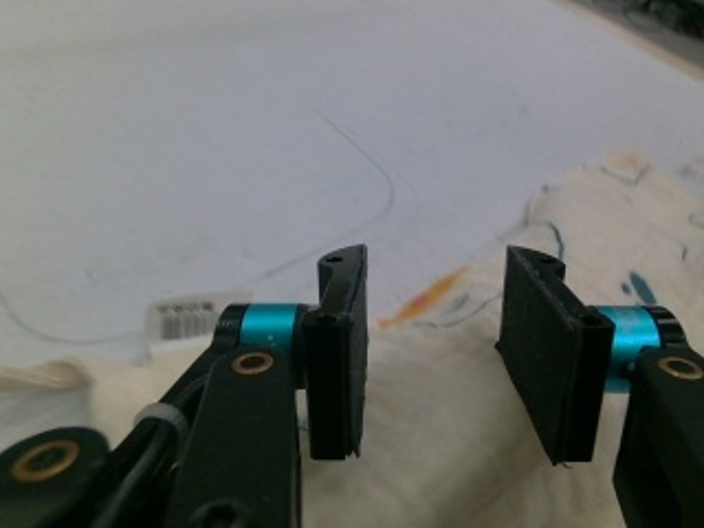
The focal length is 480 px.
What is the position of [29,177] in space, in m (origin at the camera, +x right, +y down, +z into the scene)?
(-0.115, -0.031, 0.180)

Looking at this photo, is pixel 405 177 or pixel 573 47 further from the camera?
pixel 573 47

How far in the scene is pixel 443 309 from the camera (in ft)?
0.534

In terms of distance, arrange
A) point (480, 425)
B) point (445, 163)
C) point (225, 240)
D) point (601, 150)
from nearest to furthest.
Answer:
point (480, 425), point (225, 240), point (445, 163), point (601, 150)

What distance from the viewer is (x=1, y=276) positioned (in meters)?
0.151

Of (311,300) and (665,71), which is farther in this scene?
(665,71)

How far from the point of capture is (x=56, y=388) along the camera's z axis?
0.430ft

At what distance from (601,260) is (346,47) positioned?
0.643ft

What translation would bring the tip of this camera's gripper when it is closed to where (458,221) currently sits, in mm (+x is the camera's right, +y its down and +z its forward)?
(27, -26, 88)

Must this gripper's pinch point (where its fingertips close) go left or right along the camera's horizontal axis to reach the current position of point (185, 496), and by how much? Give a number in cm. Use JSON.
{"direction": "left", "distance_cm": 3.5}

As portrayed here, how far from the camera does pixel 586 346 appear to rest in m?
0.072

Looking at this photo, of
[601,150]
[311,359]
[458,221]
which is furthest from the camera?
[601,150]

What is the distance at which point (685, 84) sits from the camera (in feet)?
1.165

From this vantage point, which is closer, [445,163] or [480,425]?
[480,425]

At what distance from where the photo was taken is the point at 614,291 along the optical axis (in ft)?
0.602

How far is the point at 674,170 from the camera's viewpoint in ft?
0.857

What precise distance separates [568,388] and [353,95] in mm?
214

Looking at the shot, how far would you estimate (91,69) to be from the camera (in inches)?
9.17

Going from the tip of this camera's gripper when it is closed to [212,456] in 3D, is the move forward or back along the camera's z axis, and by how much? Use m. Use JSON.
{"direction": "back", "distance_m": 0.058}

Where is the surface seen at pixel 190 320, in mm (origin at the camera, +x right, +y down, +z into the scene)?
(-49, 17, 150)

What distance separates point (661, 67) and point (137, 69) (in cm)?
38.7

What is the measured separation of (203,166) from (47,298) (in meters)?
0.077

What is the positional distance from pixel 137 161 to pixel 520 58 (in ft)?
0.873

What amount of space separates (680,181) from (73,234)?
293mm

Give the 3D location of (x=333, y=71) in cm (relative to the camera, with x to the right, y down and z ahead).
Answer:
(-1.0, -10.8, 27.0)

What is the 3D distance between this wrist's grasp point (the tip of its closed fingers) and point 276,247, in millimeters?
79

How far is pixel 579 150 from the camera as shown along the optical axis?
257 mm
